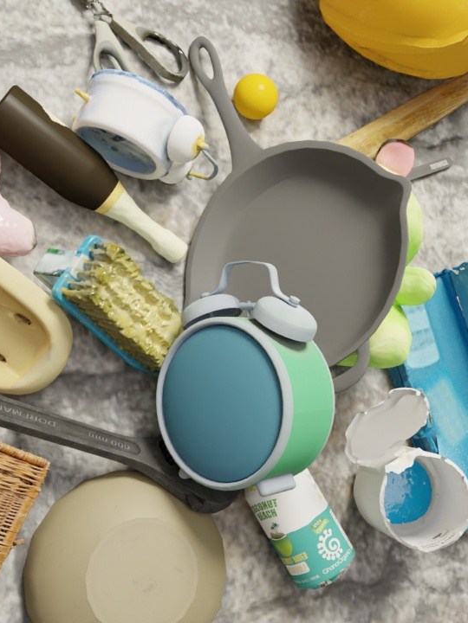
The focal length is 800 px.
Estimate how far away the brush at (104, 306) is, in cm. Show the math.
Edges: (42, 257), (162, 360)
Real span across the view ~ 12.1 cm
Span in pixels = sqrt((162 - 42)**2 + (360 - 257)**2) = 158 px
Distance = focal length * real span / span in pixels = 800 * 12.1 / 158 = 61.3 cm
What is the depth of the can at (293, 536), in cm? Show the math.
Edges: (257, 485), (317, 589)
Real span across the view ~ 9.6 cm
Span in pixels = sqrt((317 - 257)**2 + (589 - 485)**2) = 120 px
Distance = focal length * real span / span in pixels = 800 * 9.6 / 120 = 64.0 cm
